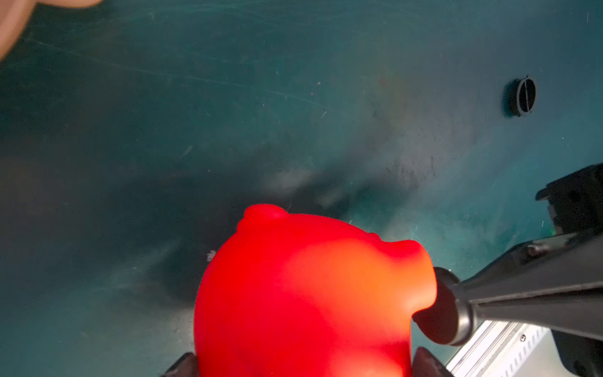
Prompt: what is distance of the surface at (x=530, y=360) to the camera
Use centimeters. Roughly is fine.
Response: It's about 32 cm away.

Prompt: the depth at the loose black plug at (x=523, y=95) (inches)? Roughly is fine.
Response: Roughly 9 in from the viewpoint.

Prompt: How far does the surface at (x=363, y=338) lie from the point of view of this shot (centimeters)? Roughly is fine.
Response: The surface at (x=363, y=338) sits about 8 cm away.

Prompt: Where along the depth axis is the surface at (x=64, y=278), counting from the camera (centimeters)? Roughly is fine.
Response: Close to 12 cm.

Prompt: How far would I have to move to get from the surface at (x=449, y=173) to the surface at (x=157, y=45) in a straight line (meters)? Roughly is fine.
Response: They're about 0.23 m apart.

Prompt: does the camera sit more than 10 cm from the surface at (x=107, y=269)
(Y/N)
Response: Y

